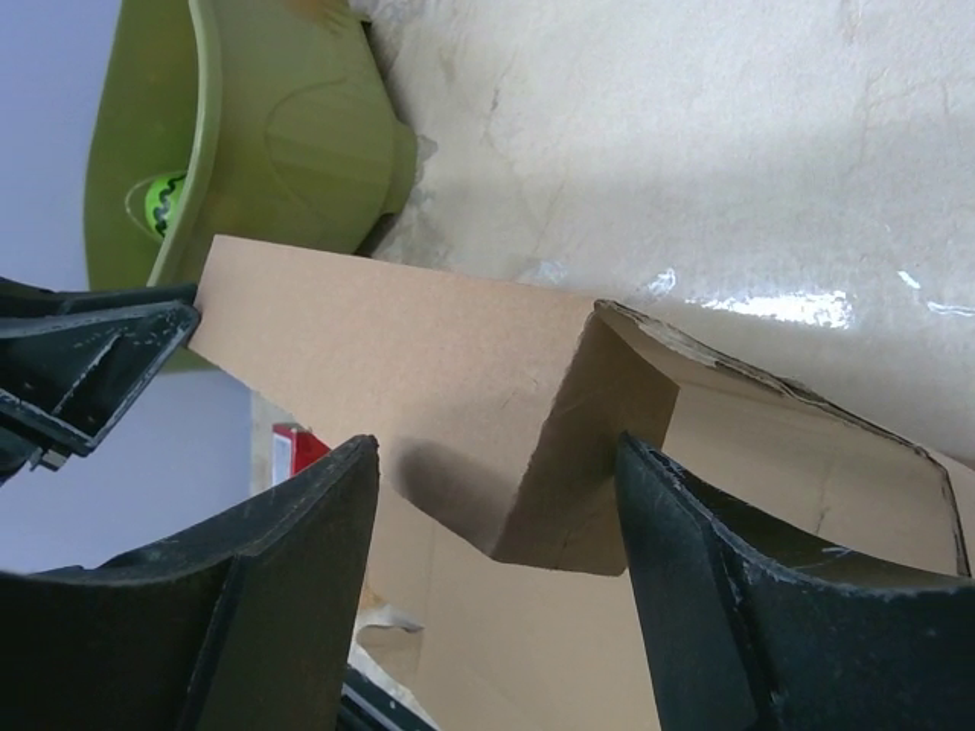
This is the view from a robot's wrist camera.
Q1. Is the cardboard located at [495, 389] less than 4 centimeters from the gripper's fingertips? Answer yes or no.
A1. Yes.

